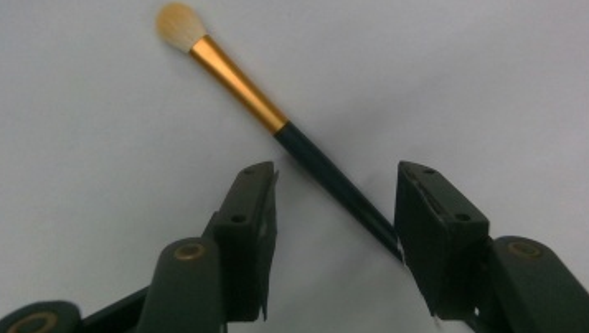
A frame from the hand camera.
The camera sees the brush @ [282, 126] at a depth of 11.3 cm.
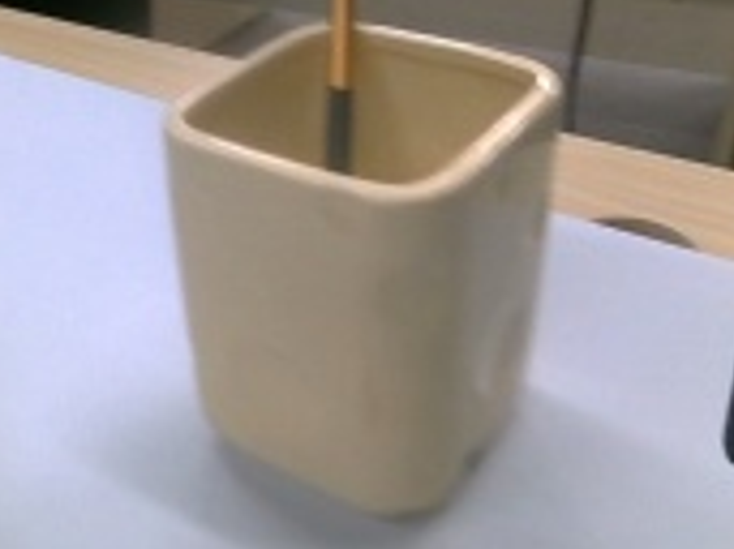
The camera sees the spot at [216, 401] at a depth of 27.4 cm.
